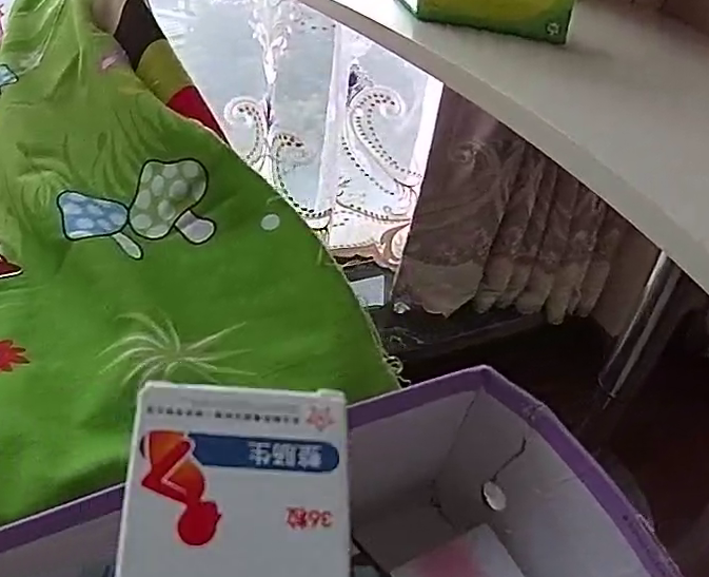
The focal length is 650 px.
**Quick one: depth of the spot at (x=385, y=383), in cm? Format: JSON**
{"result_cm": 31.9}

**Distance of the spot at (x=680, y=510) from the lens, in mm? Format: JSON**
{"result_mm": 1114}

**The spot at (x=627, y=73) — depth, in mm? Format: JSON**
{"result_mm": 490}

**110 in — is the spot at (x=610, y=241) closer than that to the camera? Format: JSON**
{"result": true}

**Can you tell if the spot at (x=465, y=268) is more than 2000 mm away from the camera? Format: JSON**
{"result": false}

